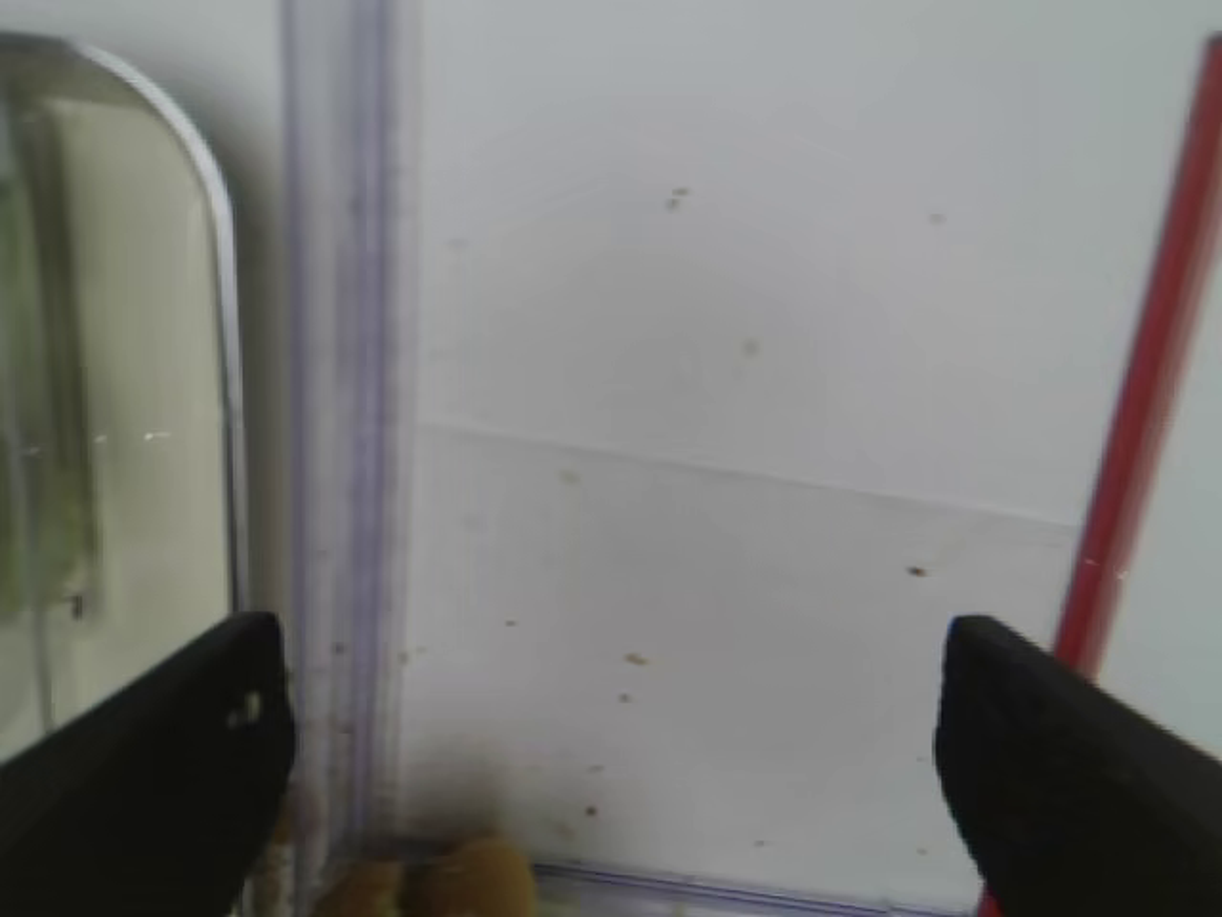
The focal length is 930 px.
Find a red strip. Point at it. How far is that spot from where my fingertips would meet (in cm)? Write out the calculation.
Where the fingertips would meet: at (614, 687), depth ≈ 11.9 cm
Red strip: at (1180, 262), depth ≈ 19.4 cm
Ahead = object depth − fingertip depth = 19.4 − 11.9 = 7.5 cm
Right of the fingertips ≈ 11.7 cm
Down from the fingertips ≈ -6.8 cm
Distance = √(ahead² + right² + down²) = √(7.5² + 11.7² + (-6.8)²) = 15.5 cm
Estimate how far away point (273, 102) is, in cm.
18.7
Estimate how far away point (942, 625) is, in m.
0.220
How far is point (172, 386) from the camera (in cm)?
20.4
